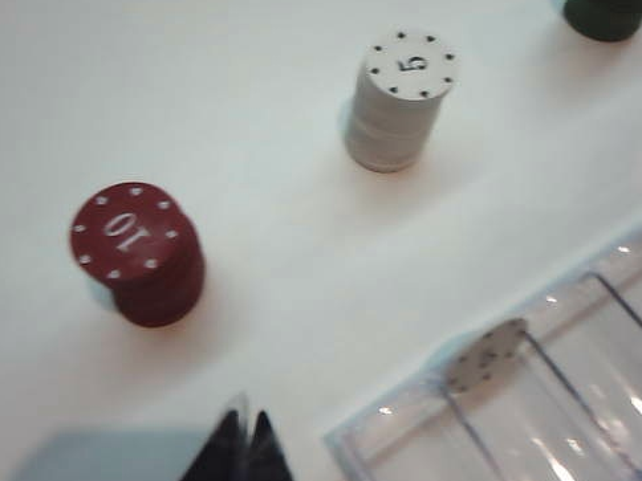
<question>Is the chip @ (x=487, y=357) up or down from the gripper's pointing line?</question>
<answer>down</answer>
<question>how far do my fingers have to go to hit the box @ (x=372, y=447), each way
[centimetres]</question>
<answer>3.4 right; 11.1 down; 8.6 forward</answer>
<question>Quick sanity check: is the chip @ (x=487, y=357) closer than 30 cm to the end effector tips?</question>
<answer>Yes.</answer>
